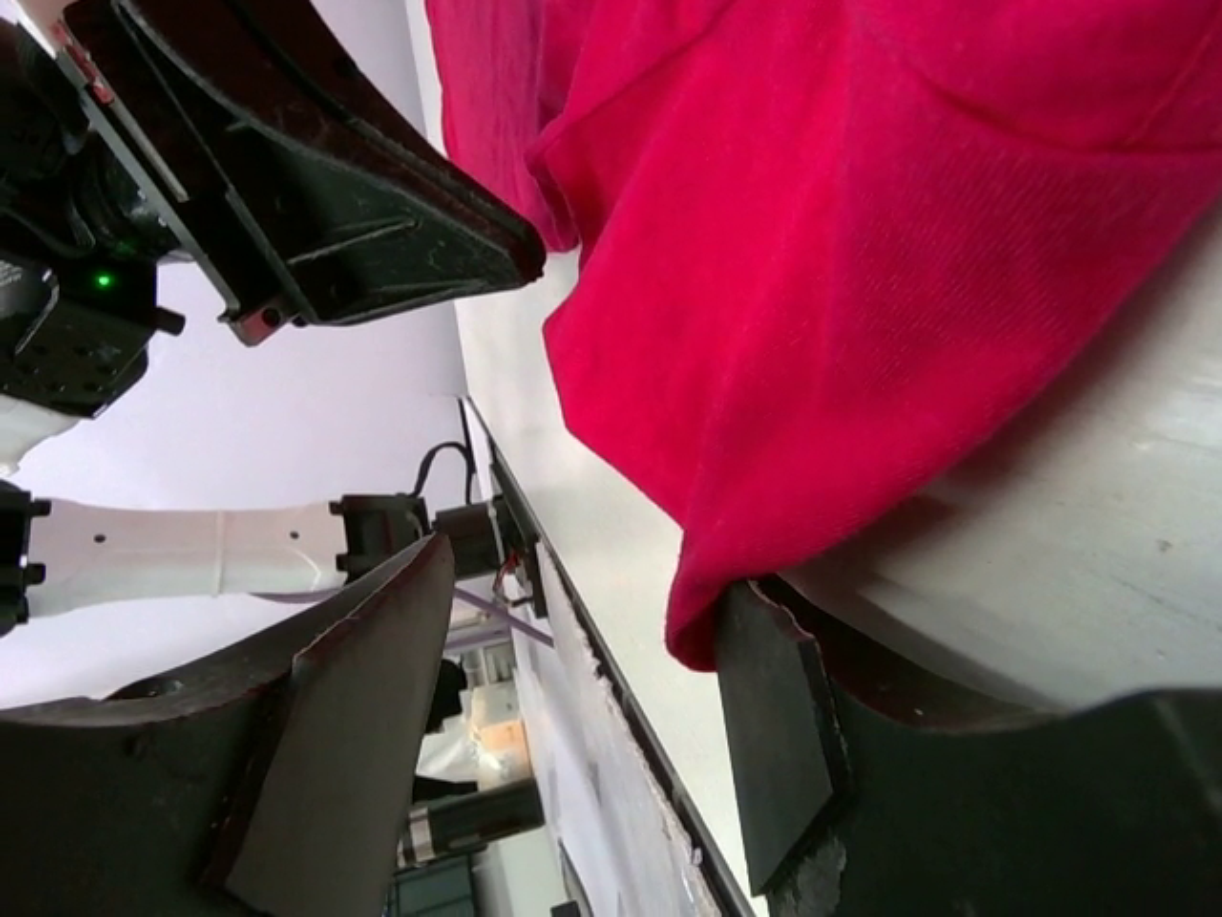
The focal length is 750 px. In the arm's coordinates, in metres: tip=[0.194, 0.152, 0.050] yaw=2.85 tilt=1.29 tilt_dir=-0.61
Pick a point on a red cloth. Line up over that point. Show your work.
Red cloth: pixel (854, 218)
Spot straight below the gripper: (762, 519)
Offset right in the picture: about 0.042 m
Offset up in the picture: about 0.075 m
Picture right, in the arm's axes = (cos(yaw), sin(yaw)) = (cos(2.85), sin(2.85)) = (-0.958, 0.287)
Picture up, in the arm's axes = (-sin(yaw), cos(yaw)) = (-0.287, -0.958)
Move = offset right * picture right + offset up * picture up = 0.042 * (-0.958, 0.287) + 0.075 * (-0.287, -0.958) = (-0.062, -0.060) m
Goal = tip + move = (0.194, 0.152) + (-0.062, -0.060) = (0.132, 0.092) m
Length of the move = sqrt((-0.062)^2 + (-0.060)^2) = 0.086 m
Already lined up (within 0.02 m)? 0.086 >= 0.02, so no
